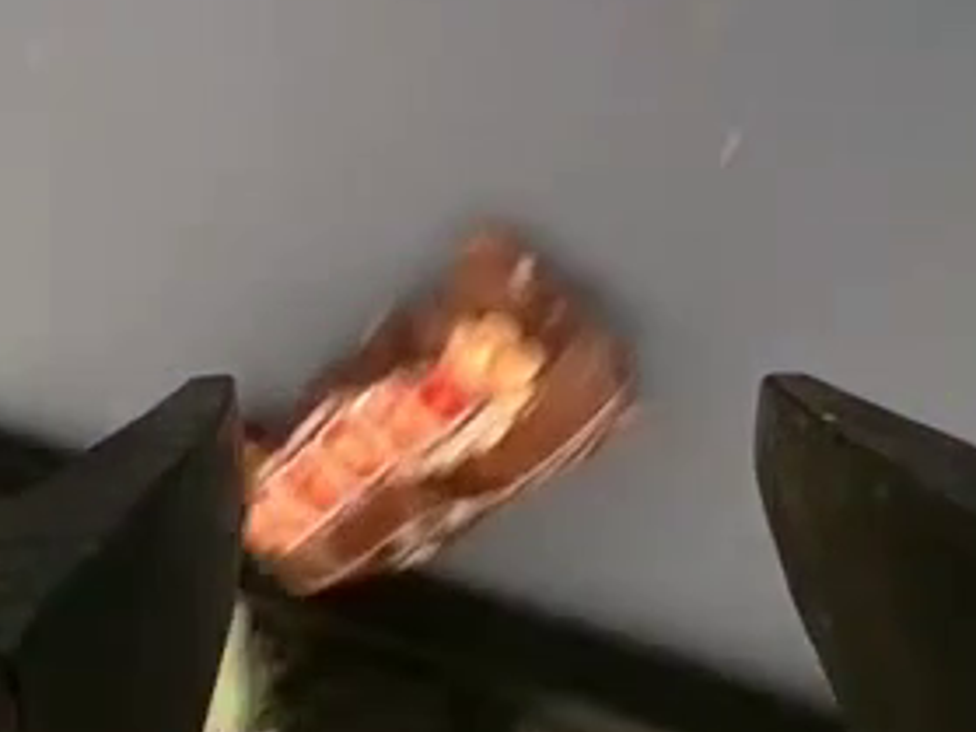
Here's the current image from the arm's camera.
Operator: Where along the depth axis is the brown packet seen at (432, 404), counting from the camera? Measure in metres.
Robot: Its depth is about 0.187 metres.
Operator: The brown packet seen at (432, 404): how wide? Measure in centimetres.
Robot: The brown packet seen at (432, 404): about 3.6 centimetres.
